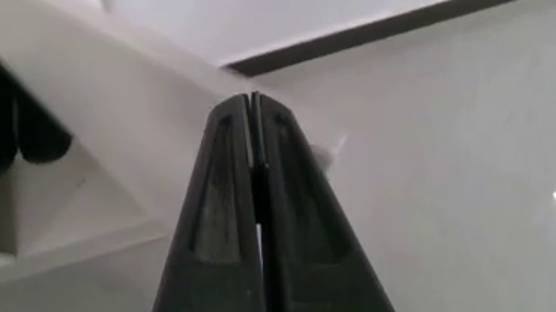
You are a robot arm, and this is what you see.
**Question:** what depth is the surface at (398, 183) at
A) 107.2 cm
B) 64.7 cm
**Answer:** A

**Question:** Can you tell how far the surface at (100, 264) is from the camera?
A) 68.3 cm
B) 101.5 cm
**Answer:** B

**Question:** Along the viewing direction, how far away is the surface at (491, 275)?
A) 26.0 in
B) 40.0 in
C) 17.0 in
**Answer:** B

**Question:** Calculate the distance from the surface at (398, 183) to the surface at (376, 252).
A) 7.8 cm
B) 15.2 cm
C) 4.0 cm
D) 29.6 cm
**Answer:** B

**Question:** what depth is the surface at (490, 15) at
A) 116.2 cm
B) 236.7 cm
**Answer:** A

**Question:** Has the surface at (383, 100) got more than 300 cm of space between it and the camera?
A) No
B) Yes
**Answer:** A

